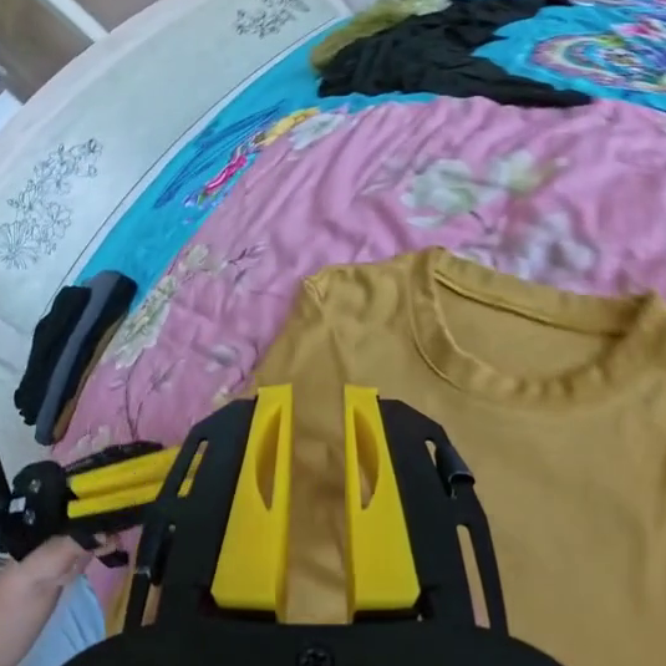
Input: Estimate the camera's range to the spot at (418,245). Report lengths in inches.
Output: About 13.7 in from the camera.
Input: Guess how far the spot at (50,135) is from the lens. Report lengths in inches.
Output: Around 31.6 in.
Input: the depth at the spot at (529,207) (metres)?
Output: Maybe 0.308 m.
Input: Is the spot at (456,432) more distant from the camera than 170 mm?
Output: Yes.
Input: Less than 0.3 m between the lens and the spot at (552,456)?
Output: Yes.
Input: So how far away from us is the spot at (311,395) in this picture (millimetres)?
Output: I'd estimate 303 mm.
